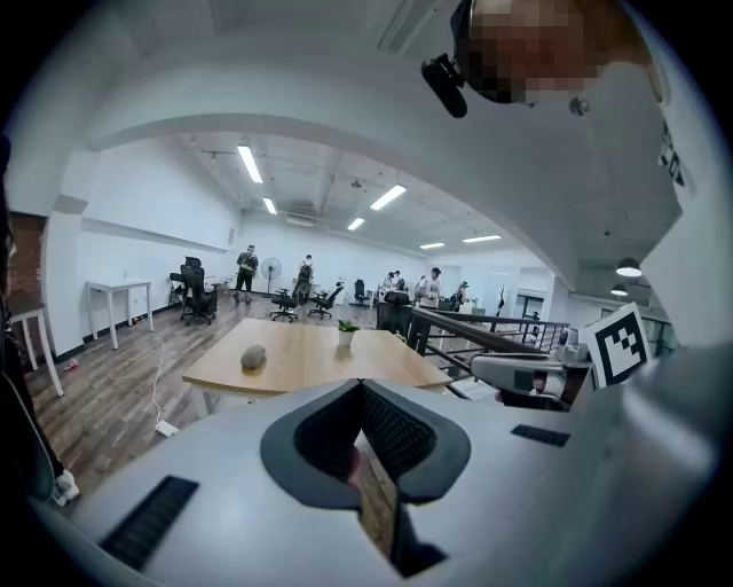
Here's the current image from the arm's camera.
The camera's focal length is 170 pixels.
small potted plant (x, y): (346,334)
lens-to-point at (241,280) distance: 4.02 m.
